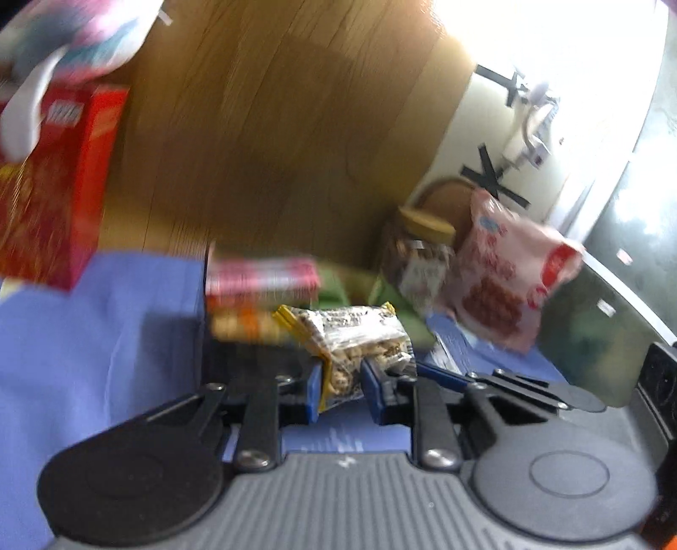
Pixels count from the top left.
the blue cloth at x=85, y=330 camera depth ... 20.3 cm
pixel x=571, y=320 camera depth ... 58.3 cm
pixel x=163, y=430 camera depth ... 6.3 cm
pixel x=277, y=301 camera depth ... 30.7 cm
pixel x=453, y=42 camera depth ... 31.9 cm
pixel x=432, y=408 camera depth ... 8.1 cm
